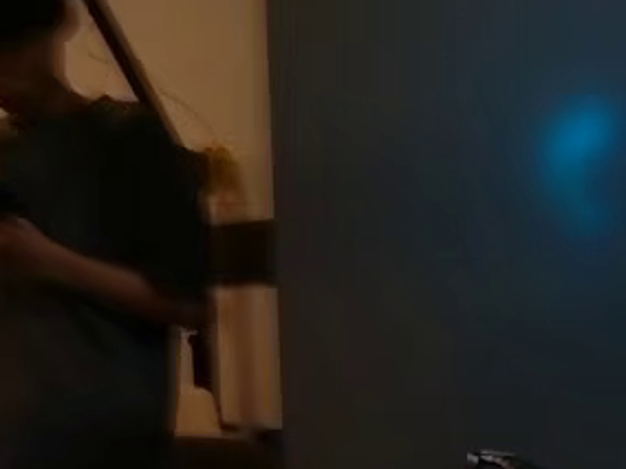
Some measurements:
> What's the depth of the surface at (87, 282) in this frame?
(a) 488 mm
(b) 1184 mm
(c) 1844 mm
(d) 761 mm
b
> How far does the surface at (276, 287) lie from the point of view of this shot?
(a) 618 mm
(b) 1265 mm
a
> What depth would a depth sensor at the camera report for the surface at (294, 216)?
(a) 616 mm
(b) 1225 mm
a
